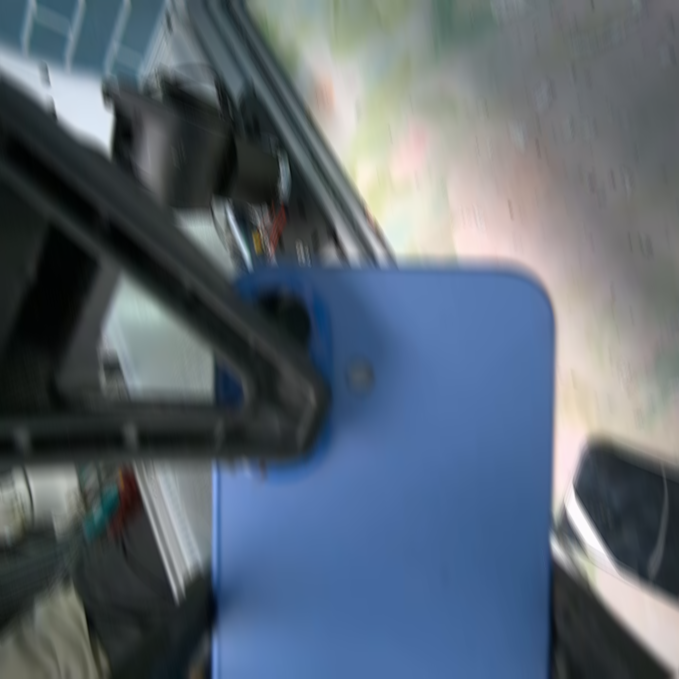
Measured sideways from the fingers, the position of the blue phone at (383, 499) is 0.2 centimeters to the right.
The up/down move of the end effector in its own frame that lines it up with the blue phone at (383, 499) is 2.5 centimeters up.
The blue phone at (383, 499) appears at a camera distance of 8.2 centimeters.
